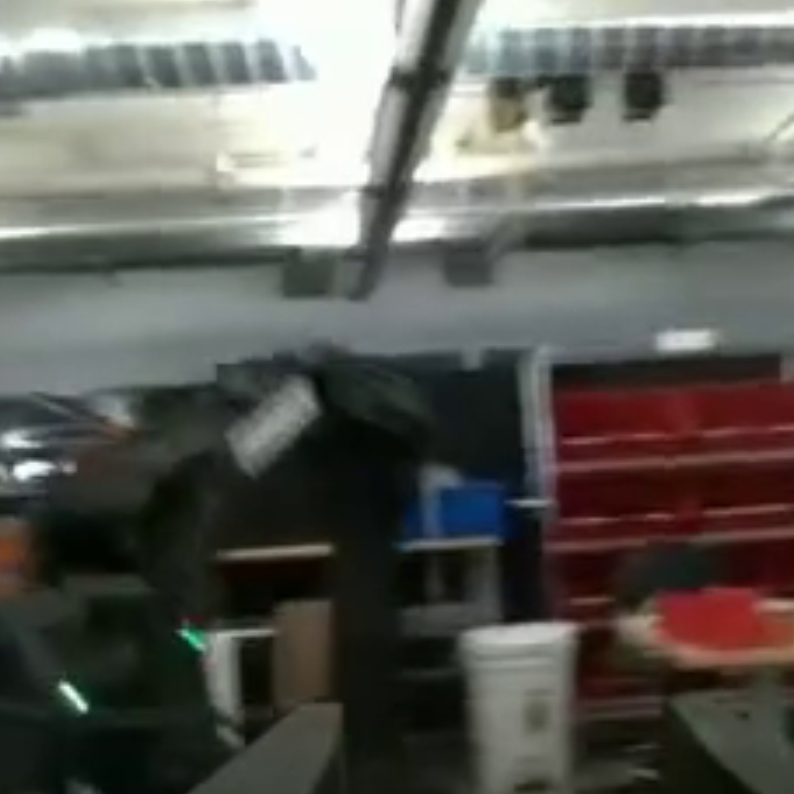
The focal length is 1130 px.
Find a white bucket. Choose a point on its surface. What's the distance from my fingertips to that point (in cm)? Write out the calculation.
Where the fingertips would meet: pixel (500, 745), depth ≈ 10.9 cm
White bucket: pixel (512, 652), depth ≈ 413.7 cm
Ahead = object depth − fingertip depth = 413.7 − 10.9 = 402.8 cm
Right of the fingertips ≈ 43.4 cm
Down from the fingertips ≈ 34.4 cm
Straight-line distance = √(ahead² + right² + down²) = √(402.8² + 43.4² + 34.4²) = 406.6 cm
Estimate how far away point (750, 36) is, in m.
3.814
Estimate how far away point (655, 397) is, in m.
4.562
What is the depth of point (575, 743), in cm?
424.9
